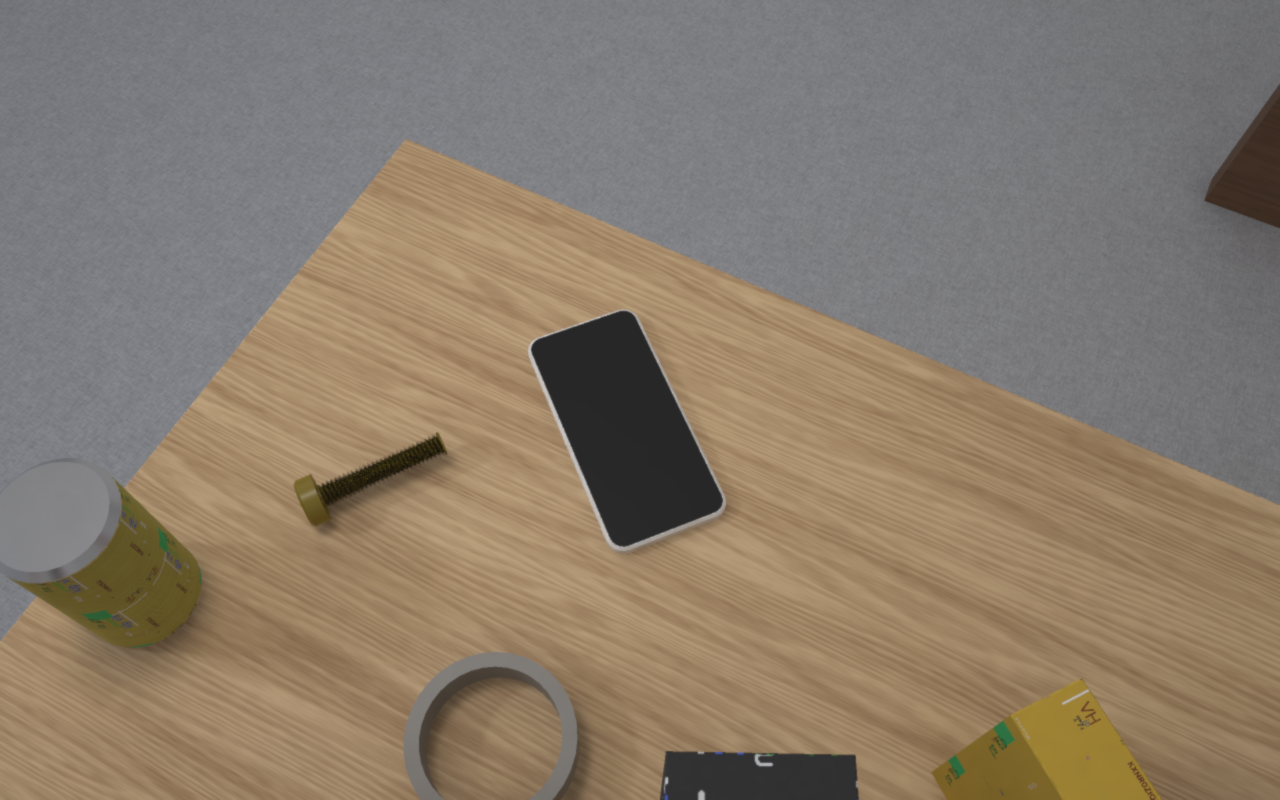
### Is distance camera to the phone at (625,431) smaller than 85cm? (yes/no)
yes

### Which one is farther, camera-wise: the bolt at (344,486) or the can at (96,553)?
the bolt

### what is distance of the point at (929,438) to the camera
~68.9cm

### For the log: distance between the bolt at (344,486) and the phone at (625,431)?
~17.3cm

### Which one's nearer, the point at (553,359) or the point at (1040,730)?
the point at (1040,730)

